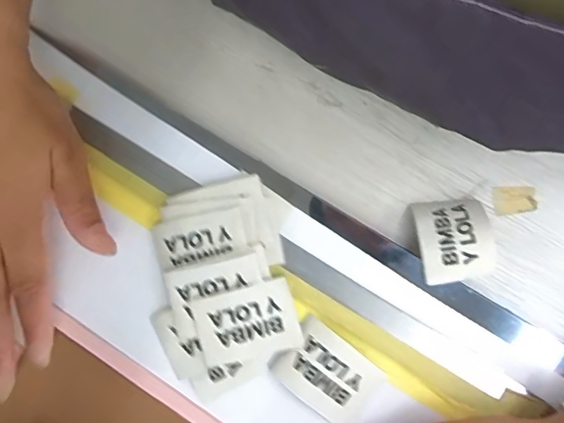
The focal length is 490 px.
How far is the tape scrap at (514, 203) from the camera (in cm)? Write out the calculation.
Edges: (491, 202), (537, 199)
Physical span ≈ 2.8 cm
Span in the image = √((537 − 491)² + (202 − 199)²) = 46 px
Distance from the camera = focal length × physical span / span in the image = 490 × 2.8 / 46 = 29.8 cm
